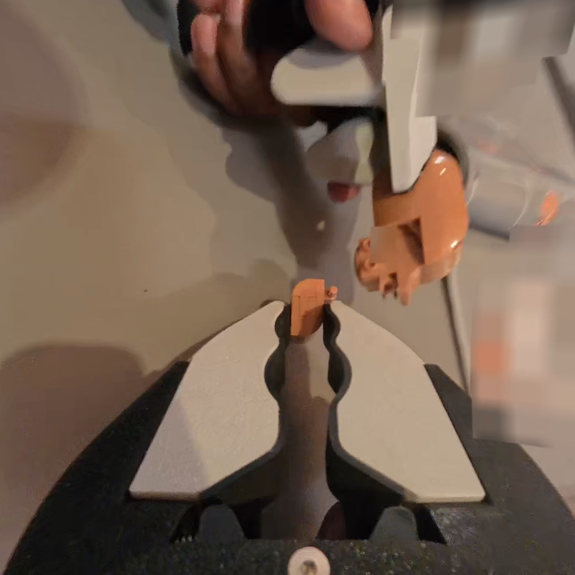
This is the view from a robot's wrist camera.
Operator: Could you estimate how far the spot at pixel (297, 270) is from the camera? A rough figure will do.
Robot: 19 centimeters
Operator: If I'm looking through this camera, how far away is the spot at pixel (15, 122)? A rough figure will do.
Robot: 17 centimeters
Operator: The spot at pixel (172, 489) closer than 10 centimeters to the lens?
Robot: Yes
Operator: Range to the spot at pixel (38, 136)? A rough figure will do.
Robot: 17 centimeters
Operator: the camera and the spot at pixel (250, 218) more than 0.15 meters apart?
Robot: Yes
